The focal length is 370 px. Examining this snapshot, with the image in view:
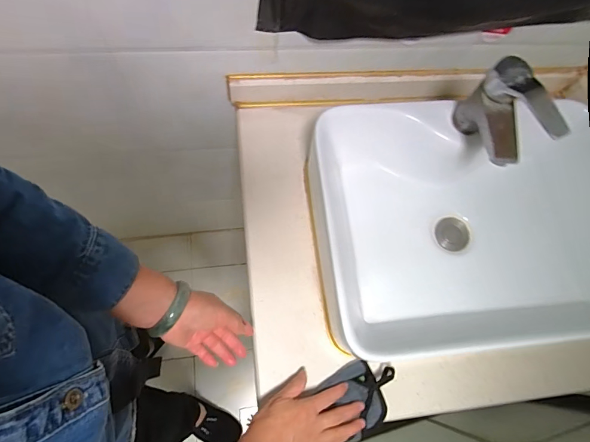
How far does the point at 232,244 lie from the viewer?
1.366m

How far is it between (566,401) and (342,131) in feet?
2.925

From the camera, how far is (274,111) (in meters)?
0.708

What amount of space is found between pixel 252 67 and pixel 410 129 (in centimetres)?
29.4

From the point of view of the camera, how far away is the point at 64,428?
23.3 cm

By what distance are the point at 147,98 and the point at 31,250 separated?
47.6 centimetres

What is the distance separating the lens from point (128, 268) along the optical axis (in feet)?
1.272

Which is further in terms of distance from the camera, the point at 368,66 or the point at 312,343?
the point at 368,66

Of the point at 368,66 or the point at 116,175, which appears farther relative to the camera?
the point at 116,175

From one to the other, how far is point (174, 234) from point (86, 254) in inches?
40.01

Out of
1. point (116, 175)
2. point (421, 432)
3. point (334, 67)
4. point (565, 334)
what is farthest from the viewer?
point (421, 432)

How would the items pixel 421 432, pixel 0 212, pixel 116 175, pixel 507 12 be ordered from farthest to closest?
1. pixel 421 432
2. pixel 116 175
3. pixel 507 12
4. pixel 0 212

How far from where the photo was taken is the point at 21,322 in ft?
0.835

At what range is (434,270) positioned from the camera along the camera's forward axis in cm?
63.5

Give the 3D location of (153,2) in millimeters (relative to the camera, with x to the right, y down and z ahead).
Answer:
(-197, -305, 515)

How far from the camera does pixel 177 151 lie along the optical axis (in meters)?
0.883

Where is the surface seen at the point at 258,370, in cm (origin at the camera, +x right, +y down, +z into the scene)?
(-5.5, 22.5, 55.5)

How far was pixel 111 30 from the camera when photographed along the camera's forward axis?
0.539m

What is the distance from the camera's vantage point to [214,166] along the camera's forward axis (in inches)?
37.91

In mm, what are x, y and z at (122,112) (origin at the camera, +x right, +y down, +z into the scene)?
(-350, -220, 748)

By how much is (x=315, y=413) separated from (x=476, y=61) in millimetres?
687

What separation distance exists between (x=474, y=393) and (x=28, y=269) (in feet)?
2.018
